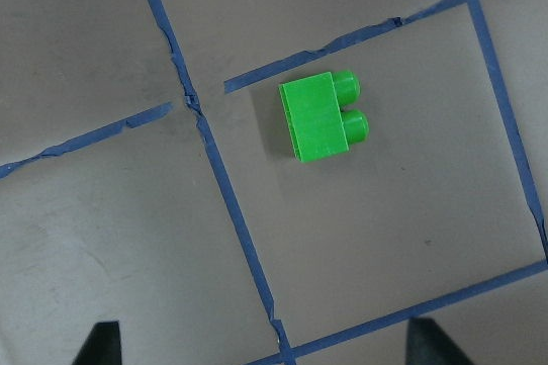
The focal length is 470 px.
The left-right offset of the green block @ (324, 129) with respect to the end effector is 0.062 metres right.
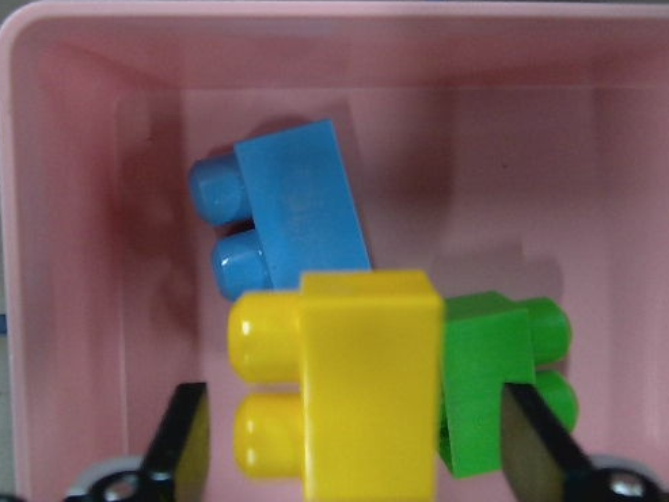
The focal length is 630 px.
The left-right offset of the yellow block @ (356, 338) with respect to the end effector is 0.001 metres left.
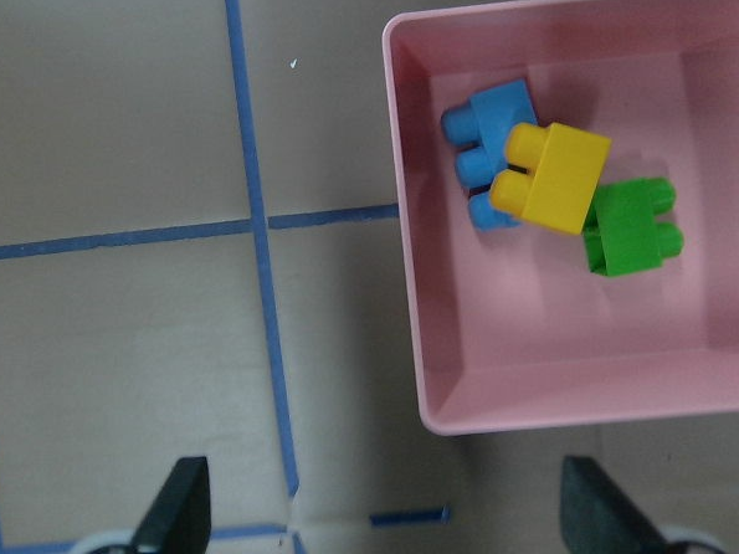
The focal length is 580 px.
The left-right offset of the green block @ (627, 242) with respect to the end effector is 0.175 metres right.
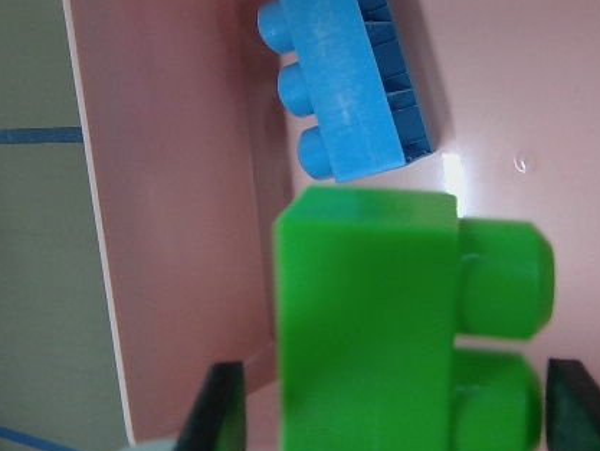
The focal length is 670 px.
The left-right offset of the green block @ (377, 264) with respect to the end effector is 0.005 metres left.
